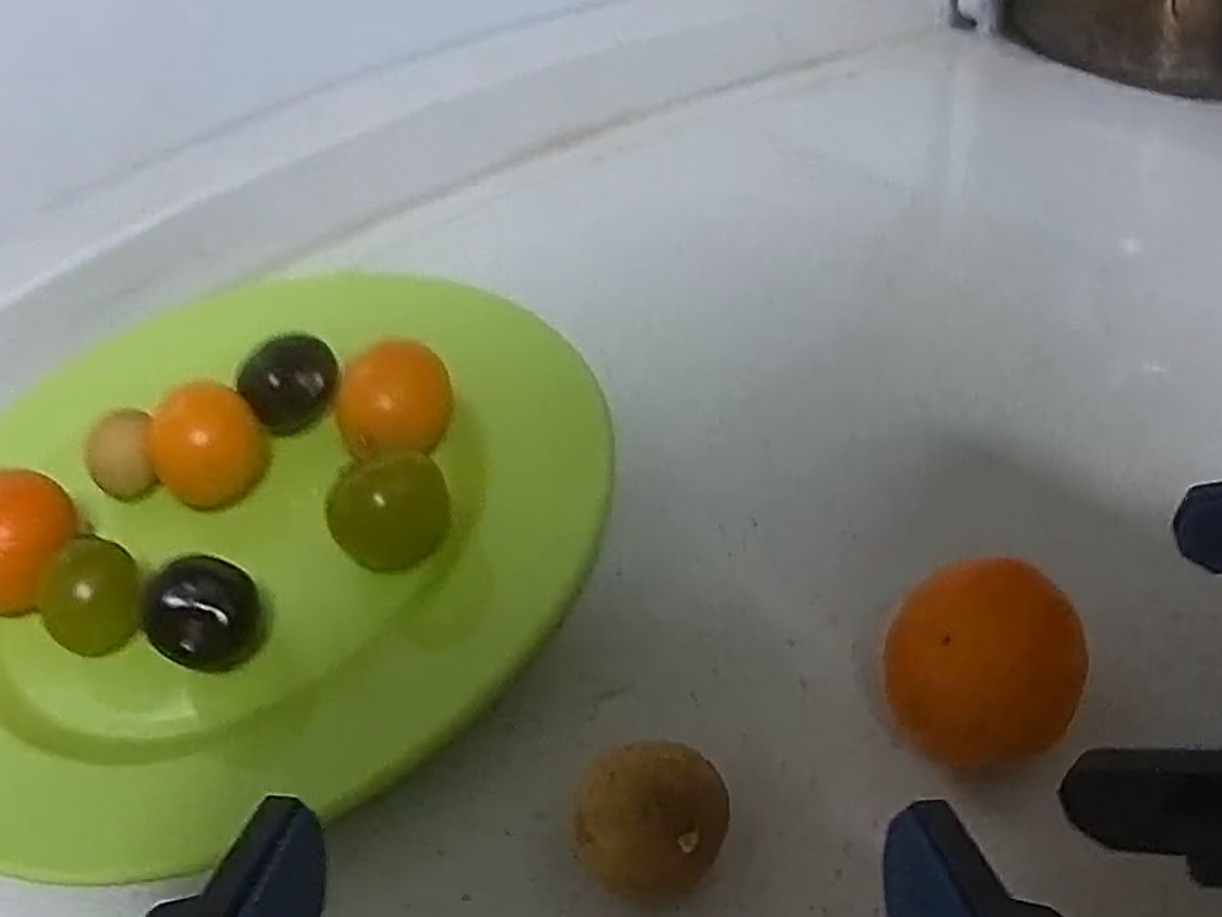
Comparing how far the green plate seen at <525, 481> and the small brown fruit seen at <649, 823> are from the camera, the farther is the green plate.
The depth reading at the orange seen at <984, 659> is sixteen centimetres.
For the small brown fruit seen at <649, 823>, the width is three centimetres.
